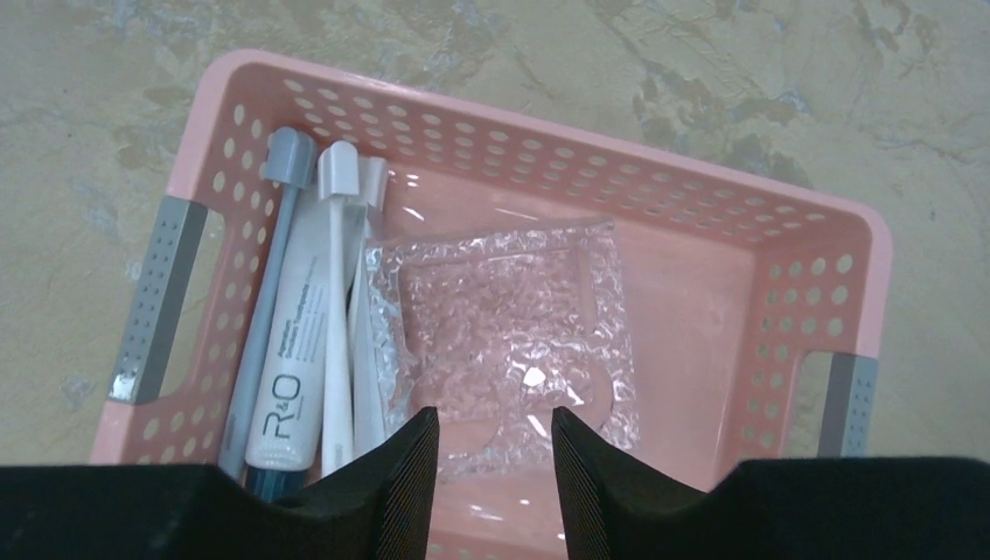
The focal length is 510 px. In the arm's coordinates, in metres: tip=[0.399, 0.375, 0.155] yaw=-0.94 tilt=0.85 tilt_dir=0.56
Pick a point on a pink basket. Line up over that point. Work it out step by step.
Pink basket: at (758, 256)
Where the gripper would land: (476, 378)
Gap right in the image ~ 0.163 m
Gap up in the image ~ 0.068 m
Image right, in the arm's axes = (cos(yaw), sin(yaw)) = (cos(-0.94), sin(-0.94)) = (0.590, -0.808)
Image up, in the arm's axes = (-sin(yaw), cos(yaw)) = (0.808, 0.590)
Move = gap right * image right + gap up * image up = 0.163 * (0.590, -0.808) + 0.068 * (0.808, 0.590) = (0.151, -0.092) m
Goal = tip + move = (0.399, 0.375) + (0.151, -0.092) = (0.550, 0.283) m
Length of the move = sqrt(0.151**2 + (-0.092)**2) = 0.177 m
Lined up before the move (within 0.02 m)? 0.177 >= 0.02, so no
